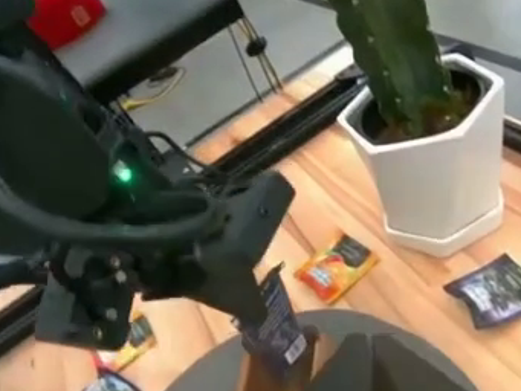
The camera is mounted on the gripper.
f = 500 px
From the camera's point of view, which is nearer: the dark tea packet at (x=500, y=292) or the green cactus at (x=381, y=17)? green cactus
how wide is the orange packet at (x=339, y=261), more than 14 centimeters? No.
If I'm looking through this camera, how far away is the orange packet at (x=339, y=261) (cm)? Number only. 53
